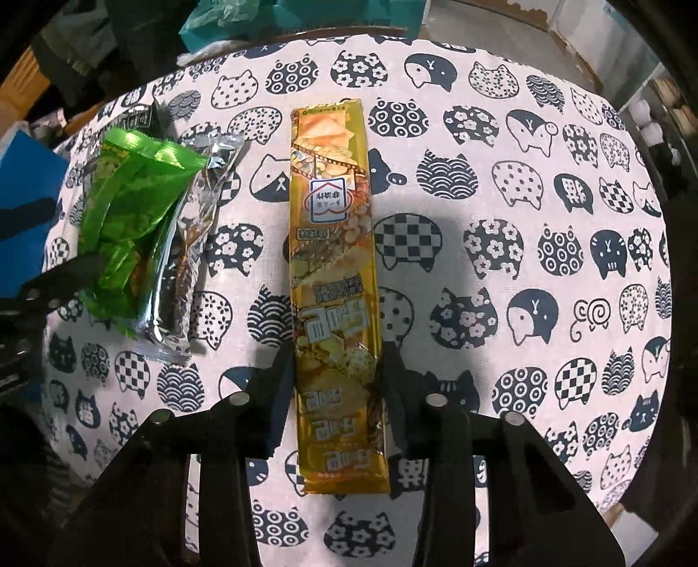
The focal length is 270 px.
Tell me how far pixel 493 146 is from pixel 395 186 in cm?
8.0

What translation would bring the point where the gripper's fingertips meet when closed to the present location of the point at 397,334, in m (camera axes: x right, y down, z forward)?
(0.031, -0.009, 0.010)

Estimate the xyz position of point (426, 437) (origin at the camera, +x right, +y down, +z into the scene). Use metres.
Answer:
(0.025, 0.044, 0.064)

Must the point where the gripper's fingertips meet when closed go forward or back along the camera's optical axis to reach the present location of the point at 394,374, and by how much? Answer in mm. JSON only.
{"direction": "back", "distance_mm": 37}

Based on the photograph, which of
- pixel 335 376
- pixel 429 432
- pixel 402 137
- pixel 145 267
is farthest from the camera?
pixel 402 137

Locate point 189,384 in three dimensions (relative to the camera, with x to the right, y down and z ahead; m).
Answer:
(-0.093, 0.064, 0.142)

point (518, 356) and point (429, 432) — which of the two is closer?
point (429, 432)

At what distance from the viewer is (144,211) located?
0.383 ft

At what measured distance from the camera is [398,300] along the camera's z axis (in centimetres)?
14.2

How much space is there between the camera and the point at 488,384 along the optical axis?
127mm

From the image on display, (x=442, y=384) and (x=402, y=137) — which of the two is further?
(x=402, y=137)

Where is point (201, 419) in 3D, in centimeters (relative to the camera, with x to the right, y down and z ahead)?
(-4.2, 4.3, 6.8)

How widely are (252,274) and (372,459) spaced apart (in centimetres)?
11.7

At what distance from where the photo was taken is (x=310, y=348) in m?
0.11

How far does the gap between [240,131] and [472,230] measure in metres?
0.17

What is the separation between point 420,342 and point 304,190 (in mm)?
99

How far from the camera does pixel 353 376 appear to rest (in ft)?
0.36

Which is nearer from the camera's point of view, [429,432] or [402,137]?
[429,432]

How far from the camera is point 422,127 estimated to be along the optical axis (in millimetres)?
150

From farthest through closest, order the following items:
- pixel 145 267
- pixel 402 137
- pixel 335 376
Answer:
pixel 402 137 > pixel 145 267 > pixel 335 376

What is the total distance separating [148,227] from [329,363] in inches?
4.82

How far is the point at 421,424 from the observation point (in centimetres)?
6.8

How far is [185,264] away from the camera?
0.14m

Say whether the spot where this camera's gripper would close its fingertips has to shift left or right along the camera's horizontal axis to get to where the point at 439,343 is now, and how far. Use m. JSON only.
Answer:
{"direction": "right", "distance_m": 0.054}

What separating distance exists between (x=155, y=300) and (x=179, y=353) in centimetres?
3.3

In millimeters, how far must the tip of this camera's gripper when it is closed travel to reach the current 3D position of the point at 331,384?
21

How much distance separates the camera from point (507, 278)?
135mm
